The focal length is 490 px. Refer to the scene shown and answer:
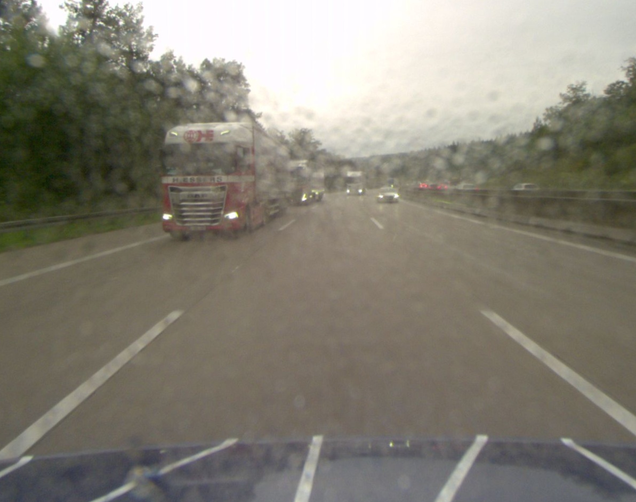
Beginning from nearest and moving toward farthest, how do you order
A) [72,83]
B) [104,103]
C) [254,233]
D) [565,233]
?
[565,233]
[254,233]
[72,83]
[104,103]

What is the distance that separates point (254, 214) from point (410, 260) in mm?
7946

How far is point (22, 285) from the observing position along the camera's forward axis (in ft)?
29.8

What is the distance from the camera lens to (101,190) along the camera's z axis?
1137 inches

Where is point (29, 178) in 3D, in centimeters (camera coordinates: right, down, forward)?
(-1330, -341, 2207)

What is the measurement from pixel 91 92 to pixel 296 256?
62.5 feet

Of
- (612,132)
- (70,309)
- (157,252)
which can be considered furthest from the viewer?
(612,132)

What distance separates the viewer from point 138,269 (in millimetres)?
10591

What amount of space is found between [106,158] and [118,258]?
58.3 feet

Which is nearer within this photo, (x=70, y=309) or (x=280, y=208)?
(x=70, y=309)

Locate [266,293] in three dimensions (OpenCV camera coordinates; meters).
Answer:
(-0.83, 0.64, 7.89)

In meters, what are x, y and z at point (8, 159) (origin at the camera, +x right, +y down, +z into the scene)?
(-14.05, -4.22, 21.62)

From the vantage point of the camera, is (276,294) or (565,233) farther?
(565,233)

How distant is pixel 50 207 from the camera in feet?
74.2

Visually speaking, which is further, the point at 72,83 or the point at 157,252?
the point at 72,83

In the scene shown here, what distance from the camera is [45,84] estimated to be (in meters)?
20.3

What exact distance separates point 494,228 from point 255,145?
9.07 m

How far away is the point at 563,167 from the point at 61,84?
74821 mm

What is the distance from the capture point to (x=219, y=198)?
47.7 ft

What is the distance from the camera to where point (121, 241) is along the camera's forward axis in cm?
1627

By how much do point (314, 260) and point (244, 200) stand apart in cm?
527

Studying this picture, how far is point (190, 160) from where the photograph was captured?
52.6ft

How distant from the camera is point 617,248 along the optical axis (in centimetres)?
1160
